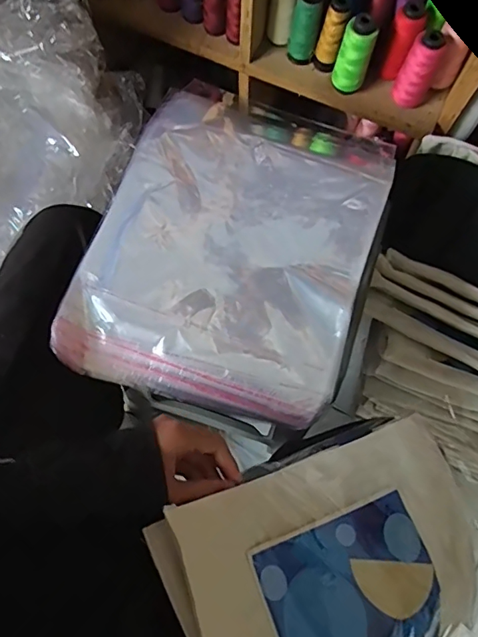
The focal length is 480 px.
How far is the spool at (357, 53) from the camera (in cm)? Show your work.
Edges: (368, 14), (342, 94)
Physical size ~ 12.6 cm
Size in the image = sqrt((368 - 342)**2 + (94 - 14)**2) = 84 px
Distance = focal length * physical size / size in the image = 480 * 12.6 / 84 = 72.0 cm
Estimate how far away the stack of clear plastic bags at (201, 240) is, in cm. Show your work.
Edges: (261, 111), (185, 402)
Physical size ~ 33.3 cm
Size in the image = sqrt((261 - 185)**2 + (402 - 111)**2) = 301 px
Distance = focal length * physical size / size in the image = 480 * 33.3 / 301 = 53.1 cm
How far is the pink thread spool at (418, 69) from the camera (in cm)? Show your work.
Edges: (436, 30), (401, 107)
Physical size ~ 12.7 cm
Size in the image = sqrt((436 - 401)**2 + (107 - 30)**2) = 85 px
Distance = focal length * physical size / size in the image = 480 * 12.7 / 85 = 71.7 cm
